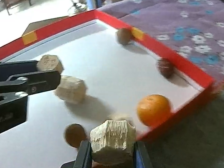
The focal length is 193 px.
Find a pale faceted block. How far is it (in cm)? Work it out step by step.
Pixel: (112, 140)
Edges: (90, 143), (135, 142)
Span in pixels = √((135 - 90)² + (143 - 142)²) = 45 px
True span ≈ 2.7 cm
Distance = focal length × true span / span in pixels = 193 × 2.7 / 45 = 11.6 cm
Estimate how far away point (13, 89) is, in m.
0.12
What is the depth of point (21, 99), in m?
0.10
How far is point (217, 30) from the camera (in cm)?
29.8
